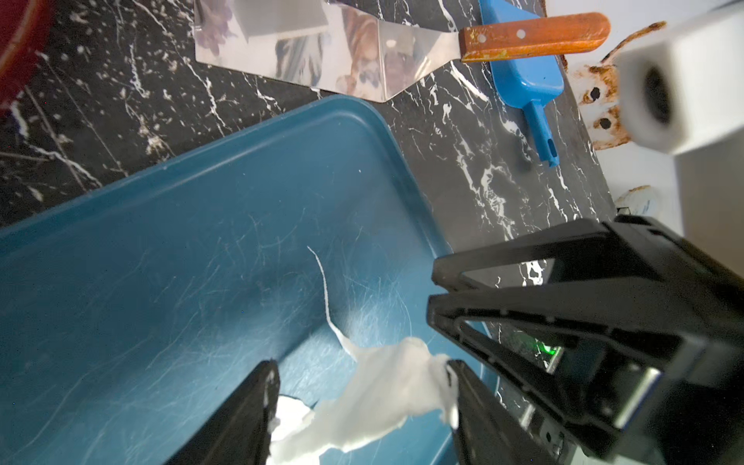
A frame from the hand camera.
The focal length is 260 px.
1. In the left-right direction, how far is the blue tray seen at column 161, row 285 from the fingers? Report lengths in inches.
left 4.0
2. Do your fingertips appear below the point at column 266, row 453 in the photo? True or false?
False.
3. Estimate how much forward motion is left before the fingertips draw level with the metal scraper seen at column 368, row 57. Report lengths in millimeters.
182
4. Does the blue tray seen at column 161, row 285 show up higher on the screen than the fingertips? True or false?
True.
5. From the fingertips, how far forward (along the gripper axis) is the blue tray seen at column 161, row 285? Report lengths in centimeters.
4.2
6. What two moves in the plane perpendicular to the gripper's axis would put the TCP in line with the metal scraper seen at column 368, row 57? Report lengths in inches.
right 0.1, then up 4.2
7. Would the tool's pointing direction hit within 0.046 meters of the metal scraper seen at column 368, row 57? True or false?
False.
